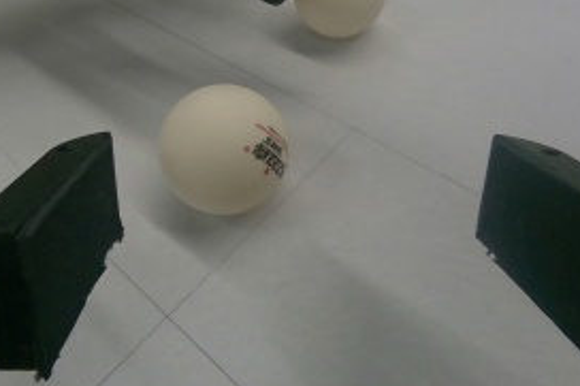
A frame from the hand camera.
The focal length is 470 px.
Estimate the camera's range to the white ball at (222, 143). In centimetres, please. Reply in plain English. The distance between the lens and the white ball at (222, 143) is 12.7 cm.
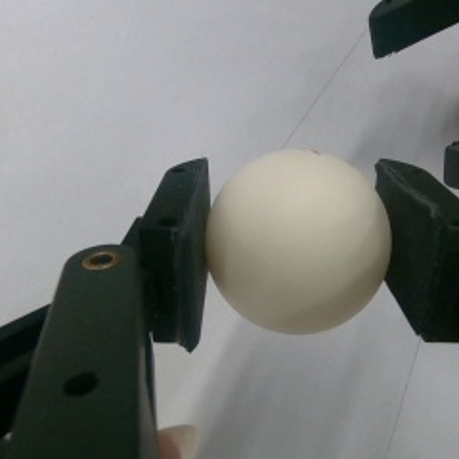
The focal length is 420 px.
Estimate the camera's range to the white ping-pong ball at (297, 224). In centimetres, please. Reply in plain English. The distance between the lens and the white ping-pong ball at (297, 224) is 6.9 cm.
